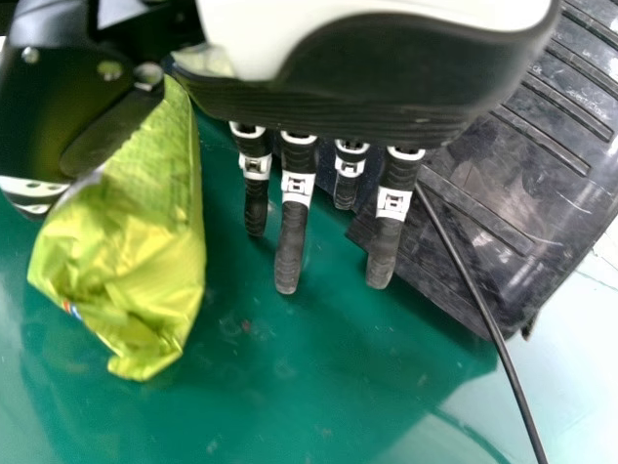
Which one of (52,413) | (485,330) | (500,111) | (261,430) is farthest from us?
(485,330)

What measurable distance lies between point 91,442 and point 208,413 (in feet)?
0.121

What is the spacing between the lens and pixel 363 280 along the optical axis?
185mm

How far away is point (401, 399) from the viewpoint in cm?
13.4

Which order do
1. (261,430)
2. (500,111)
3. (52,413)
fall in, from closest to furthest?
(52,413) < (261,430) < (500,111)

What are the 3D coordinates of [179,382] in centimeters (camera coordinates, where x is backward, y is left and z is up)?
(-10.7, 4.2, -4.8)

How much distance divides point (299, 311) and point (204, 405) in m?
0.060

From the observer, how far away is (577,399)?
16.8 centimetres

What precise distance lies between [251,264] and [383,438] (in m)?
0.091

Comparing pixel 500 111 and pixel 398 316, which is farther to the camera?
pixel 398 316

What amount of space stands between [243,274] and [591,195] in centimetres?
15.2

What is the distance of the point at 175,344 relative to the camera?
0.327 feet

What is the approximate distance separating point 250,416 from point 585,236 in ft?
0.492

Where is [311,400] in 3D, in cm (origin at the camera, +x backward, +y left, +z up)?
(-12.1, 0.0, -5.9)

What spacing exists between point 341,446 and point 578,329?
0.228 metres

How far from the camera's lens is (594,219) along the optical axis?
0.409ft

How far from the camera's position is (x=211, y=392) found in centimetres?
10.9

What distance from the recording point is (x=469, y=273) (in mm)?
159

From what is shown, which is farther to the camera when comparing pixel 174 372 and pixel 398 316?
pixel 398 316

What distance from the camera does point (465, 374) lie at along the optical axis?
15.7 cm

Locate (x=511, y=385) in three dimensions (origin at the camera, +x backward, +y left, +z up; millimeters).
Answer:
(-152, -97, -75)

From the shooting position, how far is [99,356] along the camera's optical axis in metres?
0.101

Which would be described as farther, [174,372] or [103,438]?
[174,372]
